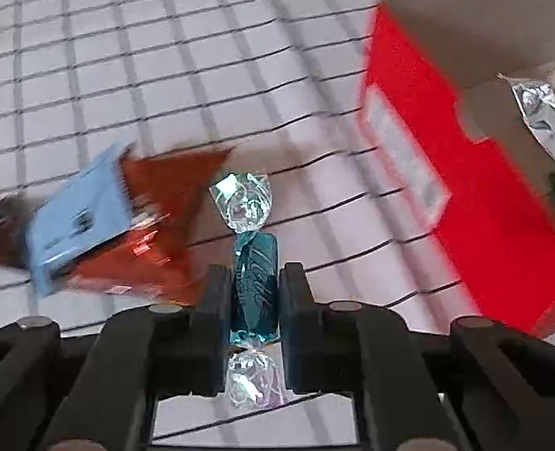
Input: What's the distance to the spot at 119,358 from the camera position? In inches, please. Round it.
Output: Around 3 in.
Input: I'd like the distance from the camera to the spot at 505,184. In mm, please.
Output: Looks like 285 mm.
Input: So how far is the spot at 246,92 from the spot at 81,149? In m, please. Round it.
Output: About 0.13 m, straight-line.
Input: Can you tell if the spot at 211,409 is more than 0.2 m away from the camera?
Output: yes
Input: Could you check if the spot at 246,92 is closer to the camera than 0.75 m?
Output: yes
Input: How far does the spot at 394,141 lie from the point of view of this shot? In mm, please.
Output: It's 389 mm away.
